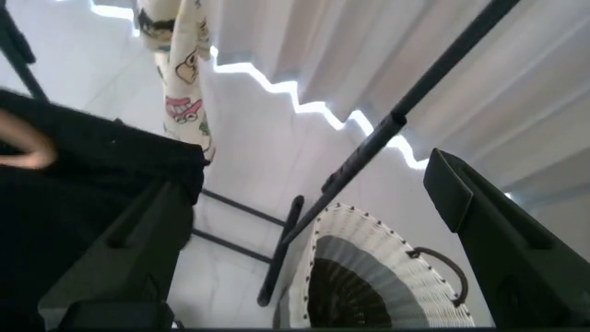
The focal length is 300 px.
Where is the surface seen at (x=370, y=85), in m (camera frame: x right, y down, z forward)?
(0.302, -0.313, 1.165)

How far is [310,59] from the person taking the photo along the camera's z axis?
3.810ft

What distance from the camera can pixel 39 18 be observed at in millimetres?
1185

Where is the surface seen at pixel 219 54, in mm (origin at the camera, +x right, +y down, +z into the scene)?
(-314, -476, 1282)

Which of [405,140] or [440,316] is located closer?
[440,316]

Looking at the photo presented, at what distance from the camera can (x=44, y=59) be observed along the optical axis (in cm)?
112.6

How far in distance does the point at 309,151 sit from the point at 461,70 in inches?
24.81

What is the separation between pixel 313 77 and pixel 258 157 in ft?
1.27

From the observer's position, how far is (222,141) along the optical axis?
3.904 ft

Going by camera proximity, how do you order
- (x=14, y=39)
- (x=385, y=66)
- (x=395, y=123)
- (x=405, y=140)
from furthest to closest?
(x=405, y=140) > (x=385, y=66) > (x=14, y=39) > (x=395, y=123)

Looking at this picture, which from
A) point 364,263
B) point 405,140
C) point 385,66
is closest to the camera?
point 364,263

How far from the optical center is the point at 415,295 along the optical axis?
745 millimetres

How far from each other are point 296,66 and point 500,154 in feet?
3.13

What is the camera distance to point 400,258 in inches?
28.02

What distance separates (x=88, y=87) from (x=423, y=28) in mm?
1224

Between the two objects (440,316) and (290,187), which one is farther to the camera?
(290,187)

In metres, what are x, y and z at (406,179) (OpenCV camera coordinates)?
(0.518, 0.064, 1.361)

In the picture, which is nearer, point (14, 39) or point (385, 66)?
point (14, 39)

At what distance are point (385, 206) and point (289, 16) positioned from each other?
0.84 meters

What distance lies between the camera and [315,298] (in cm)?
89.8

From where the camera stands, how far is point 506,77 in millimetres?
990

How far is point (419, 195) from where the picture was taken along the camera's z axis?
1.35 meters

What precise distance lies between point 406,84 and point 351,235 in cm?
67.5
